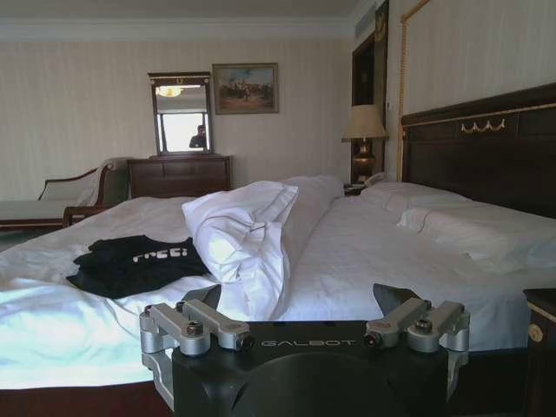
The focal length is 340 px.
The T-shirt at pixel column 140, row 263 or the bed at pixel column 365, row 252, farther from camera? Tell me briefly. Looks like the bed.
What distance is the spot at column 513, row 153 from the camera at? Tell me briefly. The camera is 1.57 metres from the spot at column 513, row 153.
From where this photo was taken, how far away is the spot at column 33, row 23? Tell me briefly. 3.89 metres, roughly.
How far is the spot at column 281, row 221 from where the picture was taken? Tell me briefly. The depth is 1.14 metres.
